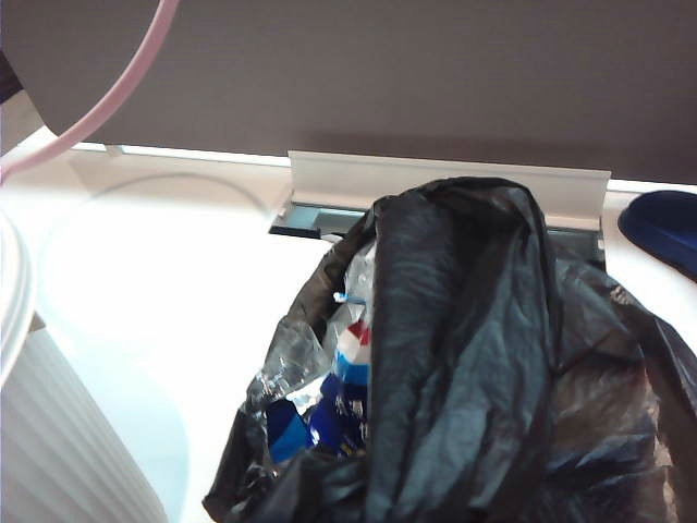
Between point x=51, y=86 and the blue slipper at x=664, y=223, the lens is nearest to the blue slipper at x=664, y=223.
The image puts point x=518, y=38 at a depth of 490mm.
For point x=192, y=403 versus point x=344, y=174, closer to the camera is point x=192, y=403.
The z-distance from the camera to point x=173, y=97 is 660mm.
